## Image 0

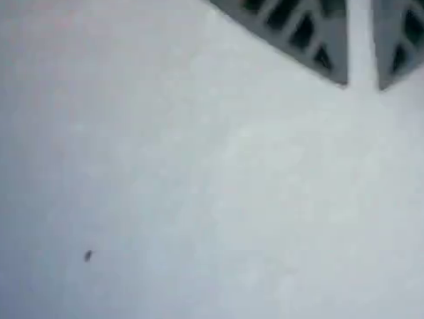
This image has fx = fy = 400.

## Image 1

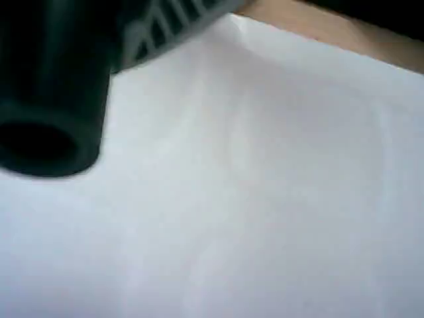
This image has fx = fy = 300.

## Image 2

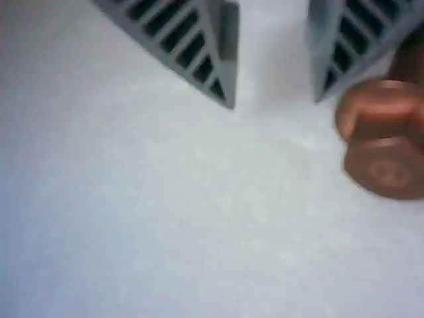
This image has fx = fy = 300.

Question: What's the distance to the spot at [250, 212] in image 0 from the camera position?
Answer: Roughly 16.8 centimetres.

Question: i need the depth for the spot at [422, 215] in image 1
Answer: Roughly 22.1 centimetres.

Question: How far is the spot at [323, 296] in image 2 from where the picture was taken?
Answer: Roughly 22.1 centimetres.

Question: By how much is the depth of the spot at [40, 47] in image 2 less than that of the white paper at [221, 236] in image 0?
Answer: 6.5 centimetres.

